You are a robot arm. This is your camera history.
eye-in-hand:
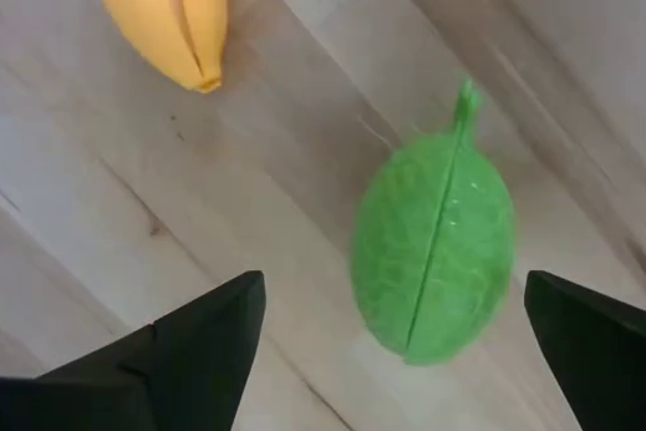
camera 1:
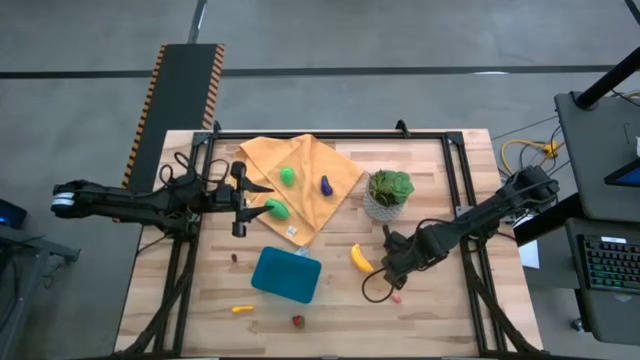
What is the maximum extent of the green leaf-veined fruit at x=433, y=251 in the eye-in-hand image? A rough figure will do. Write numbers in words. seven centimetres
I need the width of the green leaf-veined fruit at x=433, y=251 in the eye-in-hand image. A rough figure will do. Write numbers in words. five centimetres
